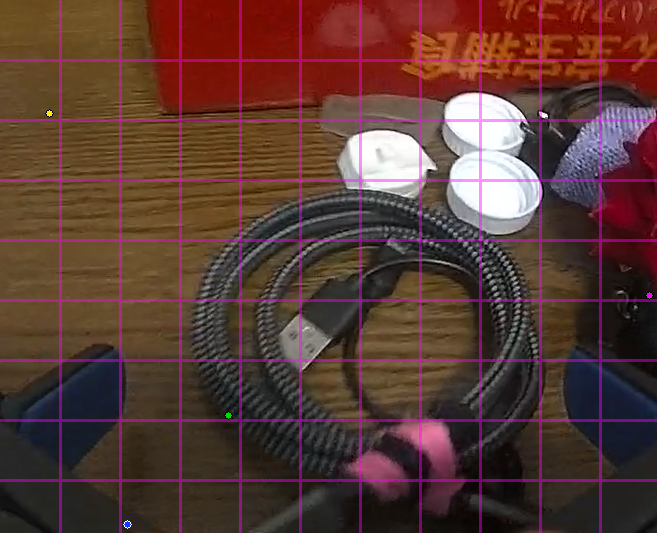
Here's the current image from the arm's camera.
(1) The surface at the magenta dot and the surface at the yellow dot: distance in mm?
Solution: 210 mm
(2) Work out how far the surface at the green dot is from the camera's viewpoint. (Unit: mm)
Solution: 161 mm
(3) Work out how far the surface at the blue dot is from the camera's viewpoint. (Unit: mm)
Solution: 68 mm
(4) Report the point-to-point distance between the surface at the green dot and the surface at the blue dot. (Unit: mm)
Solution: 93 mm
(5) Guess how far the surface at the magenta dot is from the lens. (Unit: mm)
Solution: 167 mm
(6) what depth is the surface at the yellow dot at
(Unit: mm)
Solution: 237 mm
